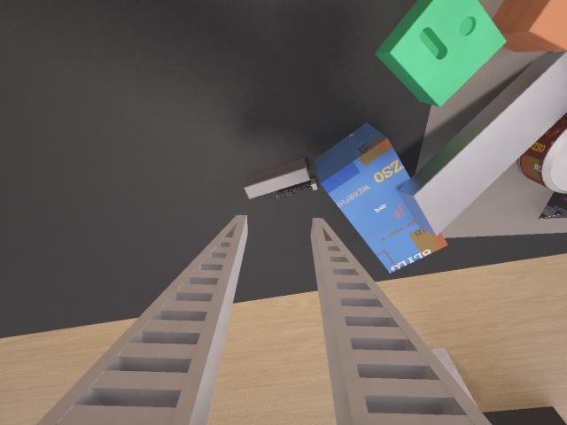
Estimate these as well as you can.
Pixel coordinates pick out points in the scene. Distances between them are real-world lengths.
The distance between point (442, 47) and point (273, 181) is 0.168 meters.
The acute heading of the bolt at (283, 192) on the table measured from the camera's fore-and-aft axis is 71 deg.
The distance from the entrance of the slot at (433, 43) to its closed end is 0.012 meters.
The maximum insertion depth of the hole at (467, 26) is 0.004 meters.
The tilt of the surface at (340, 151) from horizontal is 90 deg.
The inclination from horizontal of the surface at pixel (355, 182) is 0 deg.
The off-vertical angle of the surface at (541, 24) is 90 deg.
